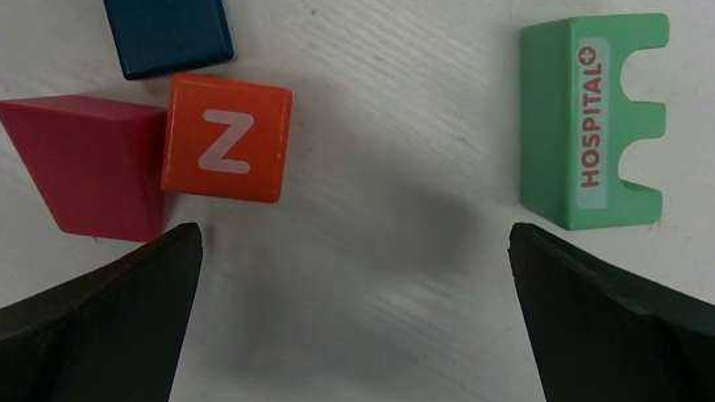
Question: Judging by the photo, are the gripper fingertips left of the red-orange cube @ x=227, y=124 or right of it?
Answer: Right.

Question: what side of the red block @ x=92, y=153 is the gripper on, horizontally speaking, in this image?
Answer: Right.

